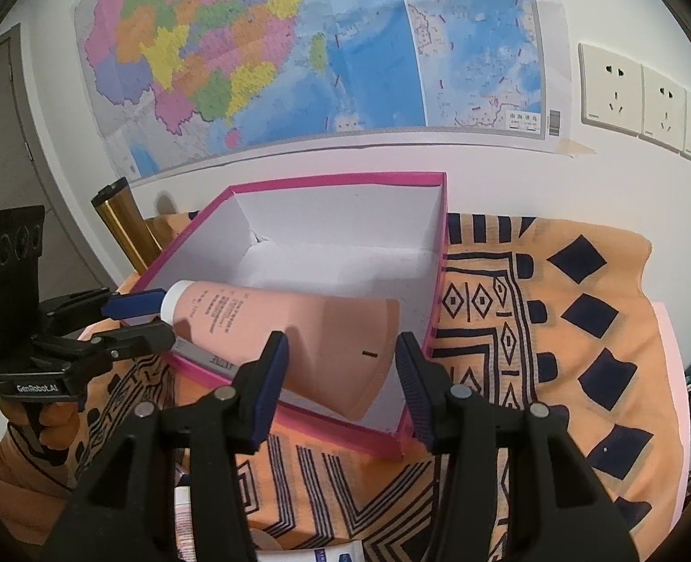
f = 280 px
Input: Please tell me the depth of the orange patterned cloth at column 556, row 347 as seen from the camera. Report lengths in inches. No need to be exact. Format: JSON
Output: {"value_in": 8}
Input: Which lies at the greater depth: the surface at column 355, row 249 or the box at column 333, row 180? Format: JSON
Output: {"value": "surface at column 355, row 249"}
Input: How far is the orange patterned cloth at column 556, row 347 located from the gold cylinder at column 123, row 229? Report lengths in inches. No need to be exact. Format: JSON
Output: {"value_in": 25}
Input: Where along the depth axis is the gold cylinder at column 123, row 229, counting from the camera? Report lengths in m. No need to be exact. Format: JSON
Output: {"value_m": 0.38}
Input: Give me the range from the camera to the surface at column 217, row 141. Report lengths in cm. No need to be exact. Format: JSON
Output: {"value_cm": 36}
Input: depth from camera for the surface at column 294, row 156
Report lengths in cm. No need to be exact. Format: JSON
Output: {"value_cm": 34}
